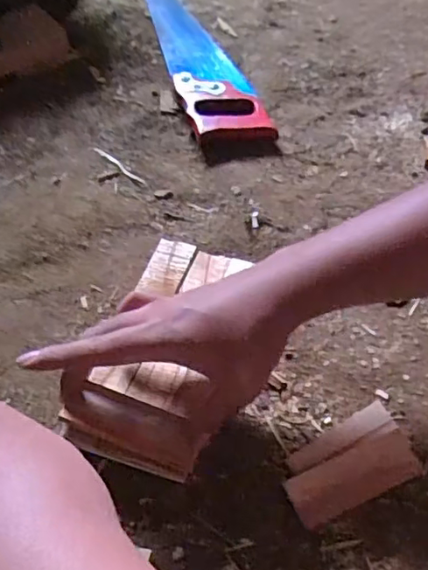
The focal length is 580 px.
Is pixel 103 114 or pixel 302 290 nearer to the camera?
pixel 302 290

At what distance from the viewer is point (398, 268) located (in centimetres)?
39.9

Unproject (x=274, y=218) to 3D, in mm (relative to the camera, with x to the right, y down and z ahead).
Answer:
(61, -67, 588)

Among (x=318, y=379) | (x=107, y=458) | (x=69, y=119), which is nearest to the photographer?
(x=107, y=458)

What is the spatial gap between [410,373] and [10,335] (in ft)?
1.133

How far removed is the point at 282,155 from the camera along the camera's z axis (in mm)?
648

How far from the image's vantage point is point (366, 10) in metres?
0.860

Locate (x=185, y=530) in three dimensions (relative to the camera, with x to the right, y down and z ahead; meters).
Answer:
(-0.020, 0.173, 0.410)

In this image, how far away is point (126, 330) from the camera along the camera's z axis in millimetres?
395

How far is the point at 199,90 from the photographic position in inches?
27.16

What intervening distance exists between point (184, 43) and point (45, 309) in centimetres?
44.2

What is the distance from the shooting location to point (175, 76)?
705 mm

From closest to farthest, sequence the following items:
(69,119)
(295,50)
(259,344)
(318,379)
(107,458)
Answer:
(259,344), (107,458), (318,379), (69,119), (295,50)

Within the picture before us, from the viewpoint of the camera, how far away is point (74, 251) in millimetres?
566

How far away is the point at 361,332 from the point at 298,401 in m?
0.087

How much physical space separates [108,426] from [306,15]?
68.2cm

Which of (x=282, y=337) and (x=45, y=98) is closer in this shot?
(x=282, y=337)

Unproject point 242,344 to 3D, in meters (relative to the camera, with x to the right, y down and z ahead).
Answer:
(0.019, 0.040, 0.389)

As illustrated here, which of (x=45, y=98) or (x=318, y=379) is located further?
(x=45, y=98)

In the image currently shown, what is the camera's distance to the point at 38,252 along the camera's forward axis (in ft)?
1.850

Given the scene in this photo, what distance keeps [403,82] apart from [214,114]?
0.268 m

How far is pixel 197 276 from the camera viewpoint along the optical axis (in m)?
0.543

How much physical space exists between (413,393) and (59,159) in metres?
0.442
